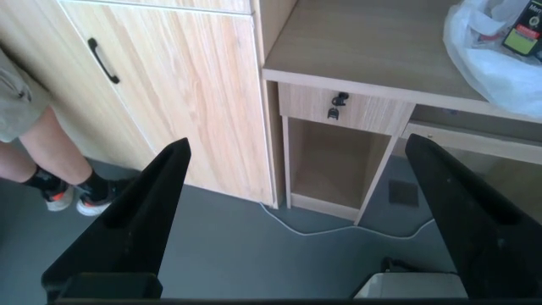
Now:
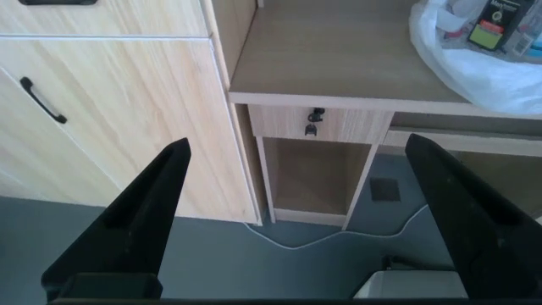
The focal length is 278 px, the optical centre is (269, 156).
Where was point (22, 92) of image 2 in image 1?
[87, 51]
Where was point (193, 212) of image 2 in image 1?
[216, 185]
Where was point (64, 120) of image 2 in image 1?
[117, 81]
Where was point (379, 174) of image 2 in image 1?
[400, 176]
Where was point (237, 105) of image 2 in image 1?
[268, 82]
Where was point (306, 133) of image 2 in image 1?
[329, 116]
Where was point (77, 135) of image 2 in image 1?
[125, 96]
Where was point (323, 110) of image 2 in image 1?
[347, 95]
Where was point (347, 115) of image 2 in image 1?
[369, 103]
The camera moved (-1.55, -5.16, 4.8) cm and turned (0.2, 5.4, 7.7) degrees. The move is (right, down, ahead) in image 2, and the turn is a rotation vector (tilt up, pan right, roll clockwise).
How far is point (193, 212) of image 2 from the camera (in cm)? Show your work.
Match in image 1: (216, 185)
Lens distortion: small
With the camera's turn undone = (216, 185) rotated by (-0.2, -5.4, -7.7) degrees = (193, 195)
Disparity in y = 195 − 212 = -17 px
Pixels from centre = 195 − 156 = 39 px
Depth = (focal length × move down − pixels from centre × move ahead) ÷ disparity = (278 × (-5.16) − 39 × 4.8) ÷ (-17) = (-1434.48 − 187.2) ÷ (-17) = -1621.68 ÷ (-17) = 95.4 cm
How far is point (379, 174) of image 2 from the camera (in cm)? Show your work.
Match in image 1: (400, 176)
Lens distortion: small
With the camera's turn undone = (400, 176) rotated by (-0.2, -5.4, -7.7) degrees = (371, 161)
Disparity in y = 161 − 174 = -13 px
Pixels from centre = 161 − 156 = 5 px
Depth = (focal length × move down − pixels from centre × move ahead) ÷ disparity = (278 × (-5.16) − 5 × 4.8) ÷ (-13) = (-1434.48 − 24) ÷ (-13) = -1458.48 ÷ (-13) = 112.2 cm
